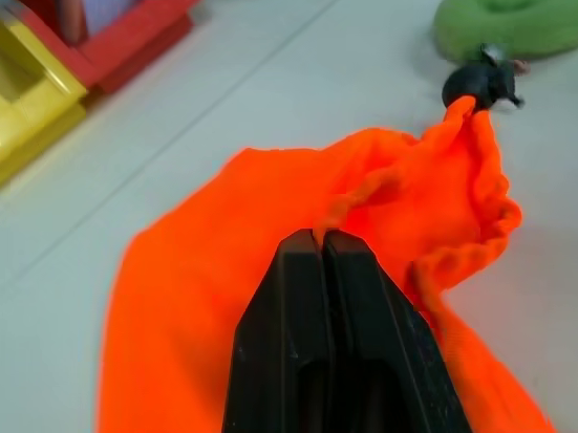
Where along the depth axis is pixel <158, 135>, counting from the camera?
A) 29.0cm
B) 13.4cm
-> A
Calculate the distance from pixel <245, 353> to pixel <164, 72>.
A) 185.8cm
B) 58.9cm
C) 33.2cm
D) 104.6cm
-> C
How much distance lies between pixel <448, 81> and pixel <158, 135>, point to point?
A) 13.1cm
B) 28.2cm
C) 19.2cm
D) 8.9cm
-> C
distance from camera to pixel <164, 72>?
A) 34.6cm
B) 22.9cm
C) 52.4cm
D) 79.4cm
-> A
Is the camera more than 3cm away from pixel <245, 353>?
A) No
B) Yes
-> B
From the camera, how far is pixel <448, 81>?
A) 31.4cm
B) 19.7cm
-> B
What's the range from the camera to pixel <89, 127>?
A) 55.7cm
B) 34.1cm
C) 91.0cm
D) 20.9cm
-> B
